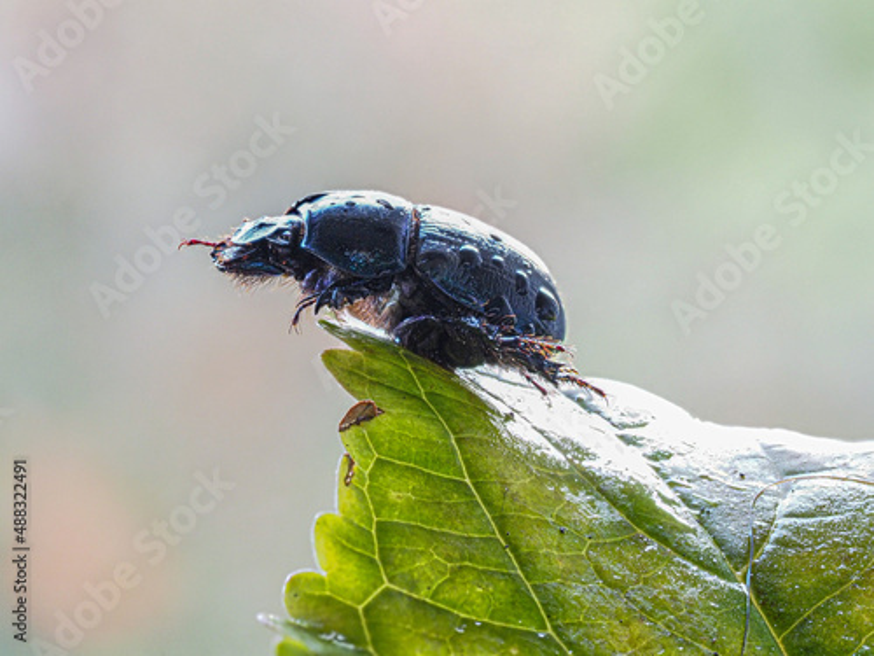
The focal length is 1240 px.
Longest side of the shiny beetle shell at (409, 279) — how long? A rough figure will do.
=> 19 millimetres.
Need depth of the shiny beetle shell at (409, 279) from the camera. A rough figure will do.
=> 63 millimetres.
